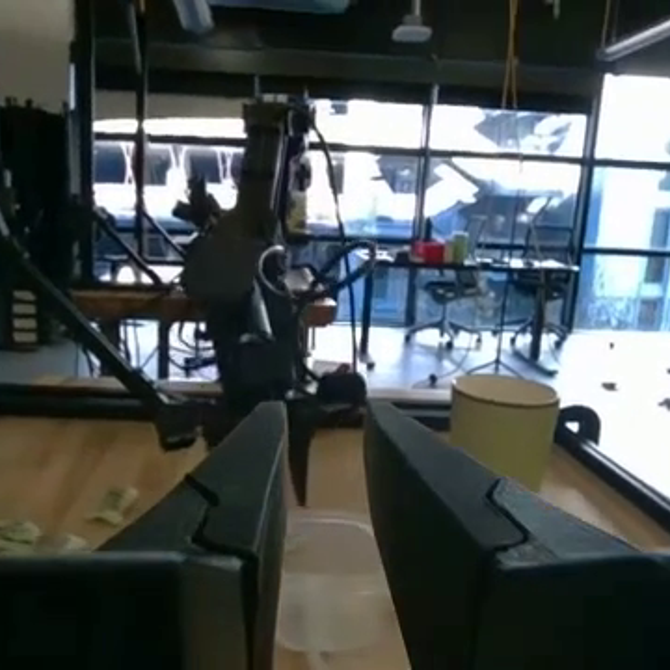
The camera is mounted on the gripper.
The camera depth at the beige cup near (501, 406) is 51.6 cm.
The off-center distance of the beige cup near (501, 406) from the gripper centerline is 17.6 cm right.
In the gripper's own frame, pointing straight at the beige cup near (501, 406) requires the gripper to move down.
